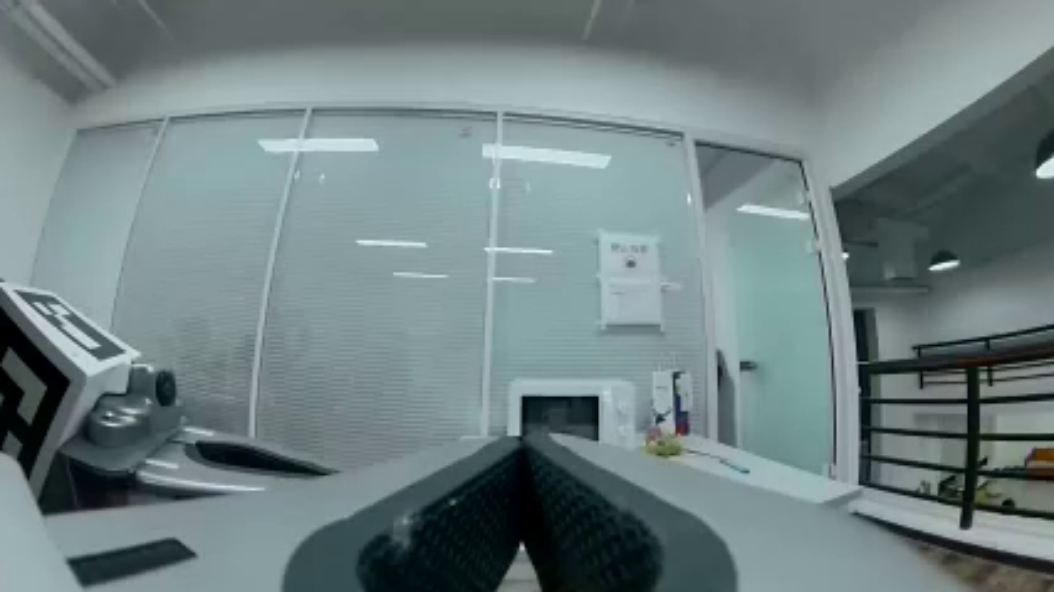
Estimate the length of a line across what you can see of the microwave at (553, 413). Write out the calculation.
Actual size ~ 41.8 cm
Edges: (508, 413), (632, 413)
Size in pixels = 632 - 508 = 124 px
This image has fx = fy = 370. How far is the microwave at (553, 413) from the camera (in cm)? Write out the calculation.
Depth = focal length * actual size / size in pixels = 370 * 41.8 / 124 = 124.7 cm
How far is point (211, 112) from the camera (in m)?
1.845
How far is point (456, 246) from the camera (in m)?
1.759
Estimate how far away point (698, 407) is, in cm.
163.9
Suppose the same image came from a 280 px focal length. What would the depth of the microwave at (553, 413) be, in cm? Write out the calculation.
Depth = focal length * actual size / size in pixels = 280 * 41.8 / 124 = 94.4 cm
